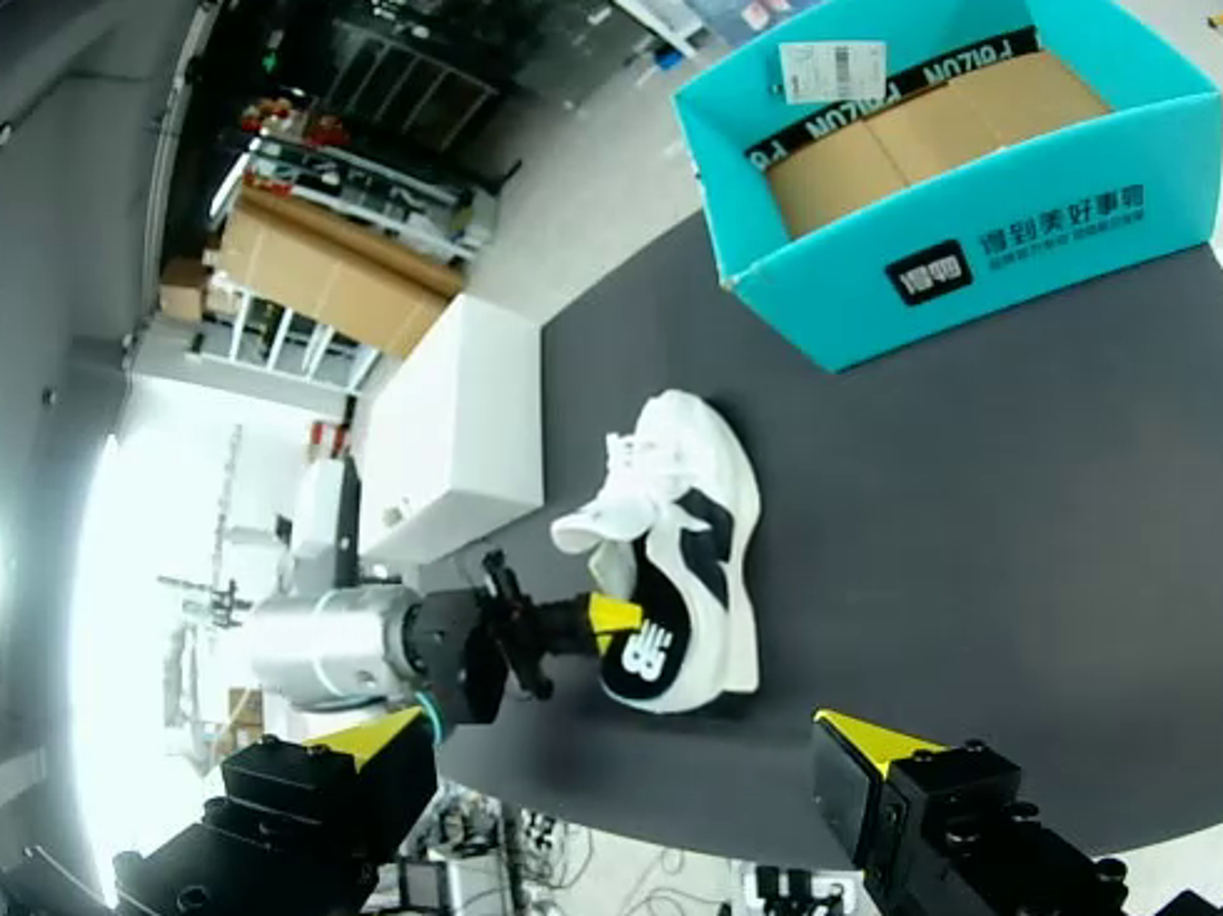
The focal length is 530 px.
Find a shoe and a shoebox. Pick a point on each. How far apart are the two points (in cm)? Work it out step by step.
Shoe: at (662, 532), depth ≈ 40.8 cm
Shoebox: at (957, 143), depth ≈ 31.7 cm
Difference in the image plane ≈ 46.0 cm
Depth difference = 40.8 − 31.7 = 9.1 cm
Straight-line distance = √(difference in the image plane² + depth difference²) = √(46.0² + 9.1²) = 46.9 cm
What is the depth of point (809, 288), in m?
0.31
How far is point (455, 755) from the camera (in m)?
0.79
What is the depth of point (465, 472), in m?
0.61
